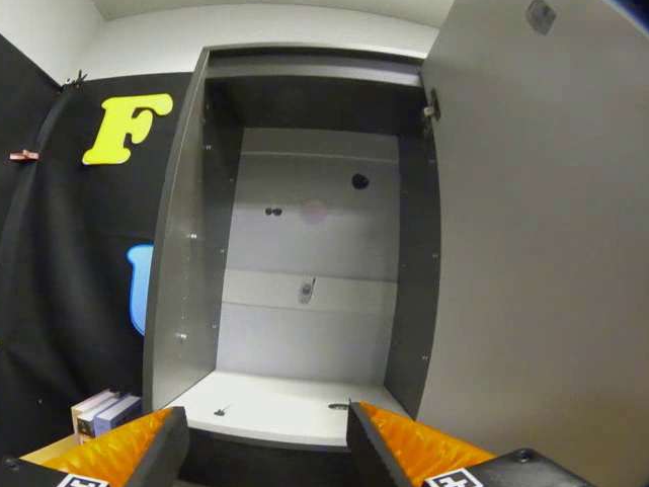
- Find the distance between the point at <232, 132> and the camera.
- about 61.0 centimetres
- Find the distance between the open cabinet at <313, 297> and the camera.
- about 64.1 centimetres
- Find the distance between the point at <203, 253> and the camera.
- about 50.2 centimetres
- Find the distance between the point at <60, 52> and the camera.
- about 81.2 centimetres
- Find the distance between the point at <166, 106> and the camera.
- about 90.9 centimetres
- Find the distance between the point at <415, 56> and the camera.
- about 43.6 centimetres
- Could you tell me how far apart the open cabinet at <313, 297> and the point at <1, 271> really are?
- about 99.5 centimetres
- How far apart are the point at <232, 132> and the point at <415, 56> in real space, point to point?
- about 39.6 centimetres
